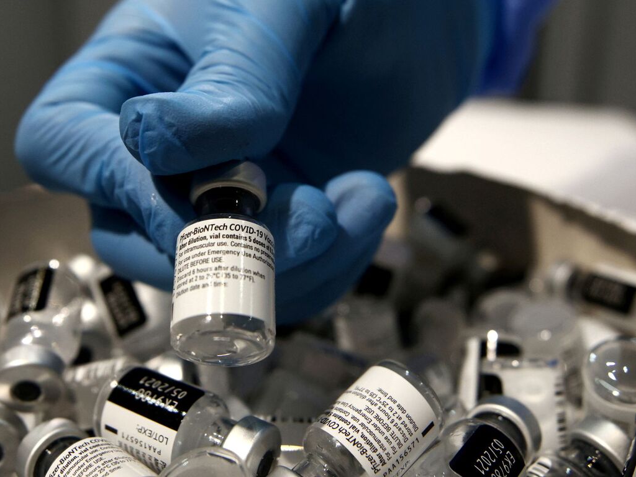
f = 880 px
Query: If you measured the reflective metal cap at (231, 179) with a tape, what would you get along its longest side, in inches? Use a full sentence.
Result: At its longest, the reflective metal cap at (231, 179) measures roughly 0.5 inches.
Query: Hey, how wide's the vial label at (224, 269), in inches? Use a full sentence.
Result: The true width of the vial label at (224, 269) is 0.6 inches.
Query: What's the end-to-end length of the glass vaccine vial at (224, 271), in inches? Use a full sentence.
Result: The maximum extent of the glass vaccine vial at (224, 271) is roughly 1.2 inches.
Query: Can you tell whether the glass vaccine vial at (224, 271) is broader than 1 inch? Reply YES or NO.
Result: NO
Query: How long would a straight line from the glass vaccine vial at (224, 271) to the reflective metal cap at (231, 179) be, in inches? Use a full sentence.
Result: A straight line from the glass vaccine vial at (224, 271) to the reflective metal cap at (231, 179) would be 0.9 inches long.
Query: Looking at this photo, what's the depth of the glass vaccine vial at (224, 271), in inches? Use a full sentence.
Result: The glass vaccine vial at (224, 271) lies at roughly 5.2 inches from the camera.
